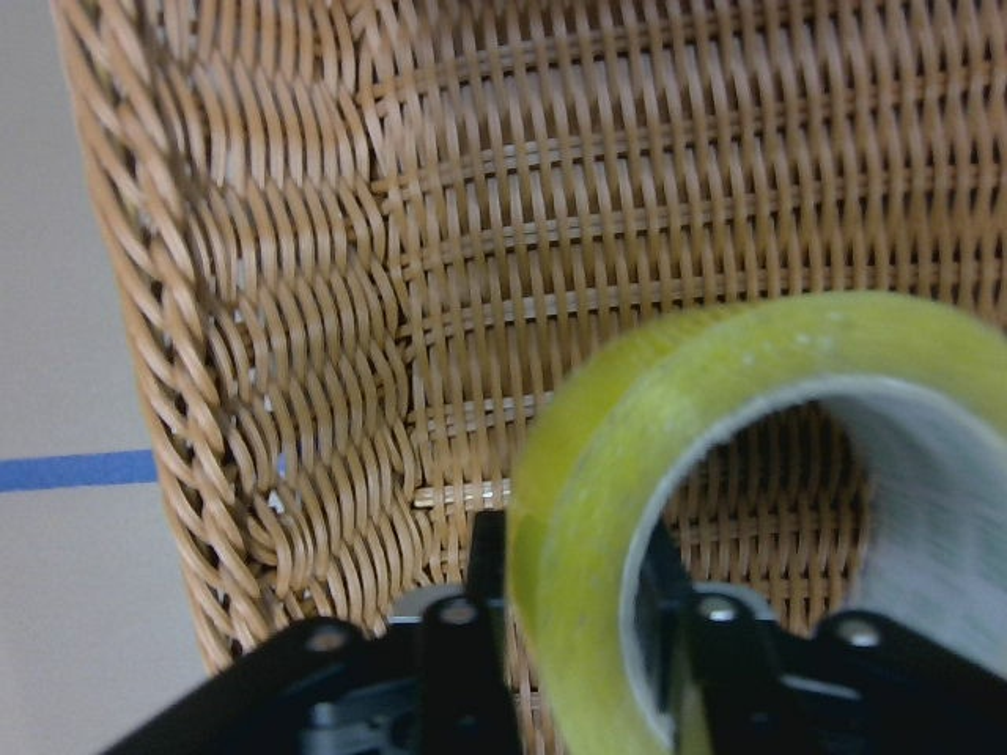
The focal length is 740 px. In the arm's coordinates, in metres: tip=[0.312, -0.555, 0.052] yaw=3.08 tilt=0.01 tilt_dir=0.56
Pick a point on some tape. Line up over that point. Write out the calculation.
Tape: pixel (907, 370)
Spot straight below the gripper: (569, 553)
Offset right in the picture ≈ 0.055 m
Offset up in the picture ≈ 0.045 m
Picture right, in the arm's axes = (cos(yaw), sin(yaw)) = (cos(3.08), sin(3.08)) = (-0.998, 0.062)
Picture up, in the arm's axes = (-sin(yaw), cos(yaw)) = (-0.062, -0.998)
Move = offset right · picture right + offset up · picture up = 0.055 · (-0.998, 0.062) + 0.045 · (-0.062, -0.998) = (-0.058, -0.041) m
Target = tip + move = (0.312, -0.555) + (-0.058, -0.041) = (0.254, -0.596) m
Distance to move = √((-0.058)² + (-0.041)²) = 0.071 m
Already lined up (within 0.02 m)? 0.071 ≥ 0.02, so no
